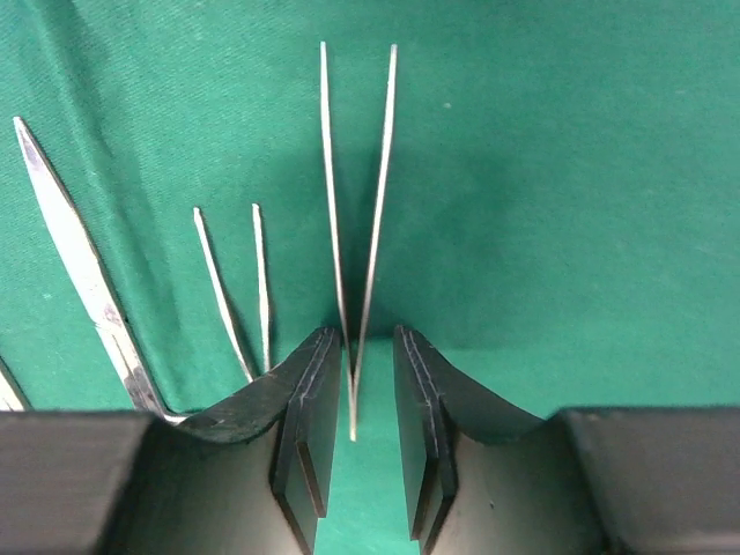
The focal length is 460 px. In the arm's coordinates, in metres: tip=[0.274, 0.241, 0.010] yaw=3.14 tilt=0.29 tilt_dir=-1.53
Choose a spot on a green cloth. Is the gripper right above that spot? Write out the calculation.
Green cloth: at (561, 224)
Where the gripper would land: (358, 333)
Error right in the picture ≈ 0.057 m
Error up in the picture ≈ 0.041 m
Picture right, in the arm's axes = (cos(yaw), sin(yaw)) = (cos(3.14), sin(3.14)) = (-1.000, 0.002)
Picture up, in the arm's axes = (-sin(yaw), cos(yaw)) = (-0.002, -1.000)
Move = error right × picture right + error up × picture up = 0.057 × (-1.000, 0.002) + 0.041 × (-0.002, -1.000) = (-0.057, -0.041) m
New position = tip + move = (0.274, 0.241) + (-0.057, -0.041) = (0.217, 0.200) m
Length of the move = √((-0.057)² + (-0.041)²) = 0.070 m
Lined up (within 0.02 m)? 0.070 ≥ 0.02, so no
